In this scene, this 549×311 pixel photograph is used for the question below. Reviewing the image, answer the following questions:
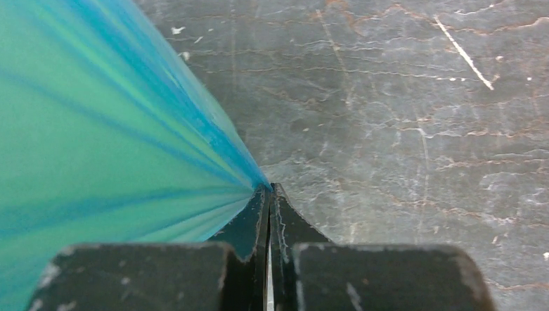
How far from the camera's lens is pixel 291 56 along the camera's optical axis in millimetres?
246

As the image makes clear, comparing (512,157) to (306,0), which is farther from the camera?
(306,0)

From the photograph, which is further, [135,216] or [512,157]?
[512,157]

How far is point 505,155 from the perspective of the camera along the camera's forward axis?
21.7 centimetres

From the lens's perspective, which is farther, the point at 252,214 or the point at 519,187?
the point at 519,187

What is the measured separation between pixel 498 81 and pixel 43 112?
12.30 inches

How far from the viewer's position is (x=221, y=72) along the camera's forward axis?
0.839 feet

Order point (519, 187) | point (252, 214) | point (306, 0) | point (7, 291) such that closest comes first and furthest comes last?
1. point (252, 214)
2. point (7, 291)
3. point (519, 187)
4. point (306, 0)

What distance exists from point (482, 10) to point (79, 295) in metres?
0.287

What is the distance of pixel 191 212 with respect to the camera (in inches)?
7.60

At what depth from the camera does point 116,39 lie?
19.3 centimetres

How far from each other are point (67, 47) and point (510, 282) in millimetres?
337

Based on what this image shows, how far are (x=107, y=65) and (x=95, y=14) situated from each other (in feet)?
0.110

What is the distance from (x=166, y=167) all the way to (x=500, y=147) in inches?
9.20

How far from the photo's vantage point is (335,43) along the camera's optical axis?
9.47 inches

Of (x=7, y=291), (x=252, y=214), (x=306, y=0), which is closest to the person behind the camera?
(x=252, y=214)

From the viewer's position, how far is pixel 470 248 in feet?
0.715

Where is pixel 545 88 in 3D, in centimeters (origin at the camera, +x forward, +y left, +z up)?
(21.4, -19.2, 4.8)

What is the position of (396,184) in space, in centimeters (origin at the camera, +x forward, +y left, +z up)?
(22.8, -9.1, -2.2)

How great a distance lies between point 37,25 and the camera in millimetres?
188

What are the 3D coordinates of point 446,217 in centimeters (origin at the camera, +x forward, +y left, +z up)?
(22.1, -12.6, -4.6)

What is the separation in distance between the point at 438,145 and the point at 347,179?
0.071 meters

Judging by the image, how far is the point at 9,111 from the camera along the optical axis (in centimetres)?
19.1
